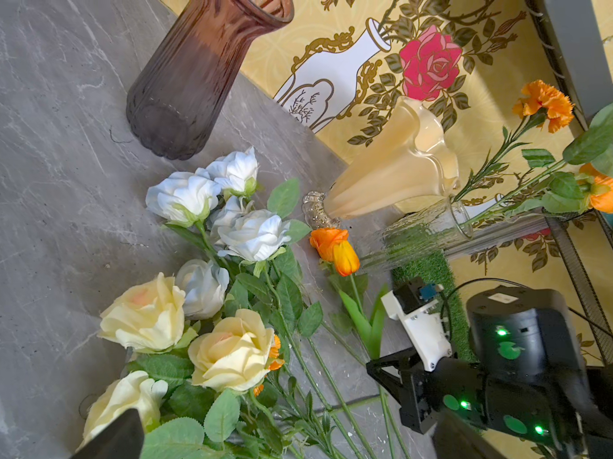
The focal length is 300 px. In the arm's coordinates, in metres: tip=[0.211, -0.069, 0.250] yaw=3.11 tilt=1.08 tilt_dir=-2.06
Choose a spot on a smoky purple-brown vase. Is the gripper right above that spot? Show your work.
Smoky purple-brown vase: at (179, 91)
Where the gripper would land: (109, 415)
Gap right in the picture ≈ -0.017 m, after correcting for the viewing angle (in raw pixels, the point is right of the landing spot)
Gap up in the picture ≈ 0.297 m
Picture right, in the arm's axes = (cos(yaw), sin(yaw)) = (cos(3.11), sin(3.11)) = (-1.000, 0.032)
Picture up, in the arm's axes = (-sin(yaw), cos(yaw)) = (-0.032, -1.000)
Move = gap right · picture right + gap up · picture up = -0.017 · (-1.000, 0.032) + 0.297 · (-0.032, -1.000) = (0.007, -0.298) m
Goal = tip + move = (0.211, -0.069) + (0.007, -0.298) = (0.218, -0.367) m
Distance to move = √(0.007² + (-0.298)²) = 0.298 m
Lined up (within 0.02 m)? 0.298 ≥ 0.02, so no
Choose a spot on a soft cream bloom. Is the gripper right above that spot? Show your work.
Soft cream bloom: at (143, 318)
Where the gripper would land: (109, 415)
Gap right in the picture ≈ -0.007 m, after correcting for the viewing angle (in raw pixels, the point is right of the landing spot)
Gap up in the picture ≈ 0.066 m
Picture right, in the arm's axes = (cos(yaw), sin(yaw)) = (cos(3.11), sin(3.11)) = (-1.000, 0.032)
Picture up, in the arm's axes = (-sin(yaw), cos(yaw)) = (-0.032, -1.000)
Move = gap right · picture right + gap up · picture up = -0.007 · (-1.000, 0.032) + 0.066 · (-0.032, -1.000) = (0.005, -0.066) m
Goal = tip + move = (0.211, -0.069) + (0.005, -0.066) = (0.216, -0.135) m
Distance to move = √(0.005² + (-0.066)²) = 0.066 m
Lined up (within 0.02 m)? 0.066 ≥ 0.02, so no
